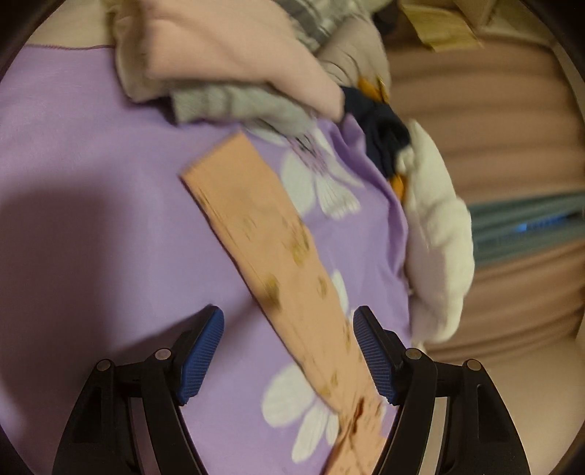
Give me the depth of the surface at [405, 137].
42.9 cm.
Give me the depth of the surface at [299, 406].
16.0 cm.
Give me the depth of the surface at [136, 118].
7.6 cm.
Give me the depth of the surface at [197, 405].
8.4 cm.
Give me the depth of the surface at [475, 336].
114.9 cm.
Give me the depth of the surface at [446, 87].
78.5 cm.
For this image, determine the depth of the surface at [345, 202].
32.7 cm.
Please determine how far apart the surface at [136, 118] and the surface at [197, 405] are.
14.3 cm.
